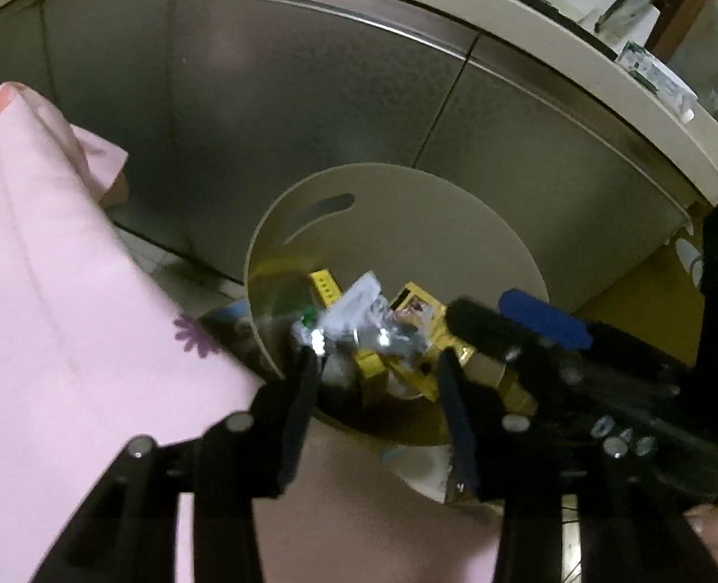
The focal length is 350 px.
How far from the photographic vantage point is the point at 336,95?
0.338 metres

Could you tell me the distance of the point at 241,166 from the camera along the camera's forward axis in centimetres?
45.8

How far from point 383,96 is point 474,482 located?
36.0 centimetres

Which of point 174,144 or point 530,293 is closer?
point 530,293

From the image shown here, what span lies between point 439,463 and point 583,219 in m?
0.648

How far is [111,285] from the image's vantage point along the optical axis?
0.404ft

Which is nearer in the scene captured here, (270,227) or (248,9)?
(270,227)

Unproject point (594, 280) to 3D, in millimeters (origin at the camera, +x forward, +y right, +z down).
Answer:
(445, 362, -14)

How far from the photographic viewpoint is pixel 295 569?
0.101 metres

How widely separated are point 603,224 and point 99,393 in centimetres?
51.4

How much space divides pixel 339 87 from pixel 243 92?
0.413ft

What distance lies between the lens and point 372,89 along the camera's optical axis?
323 millimetres

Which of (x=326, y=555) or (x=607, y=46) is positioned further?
(x=607, y=46)

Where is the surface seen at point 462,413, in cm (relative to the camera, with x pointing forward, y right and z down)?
(8.8, 2.8, 3.4)

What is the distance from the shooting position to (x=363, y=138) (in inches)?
14.73

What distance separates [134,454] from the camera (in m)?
0.065

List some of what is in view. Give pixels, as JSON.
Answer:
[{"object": "packet", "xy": [657, 74]}]

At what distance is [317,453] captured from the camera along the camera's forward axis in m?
0.122
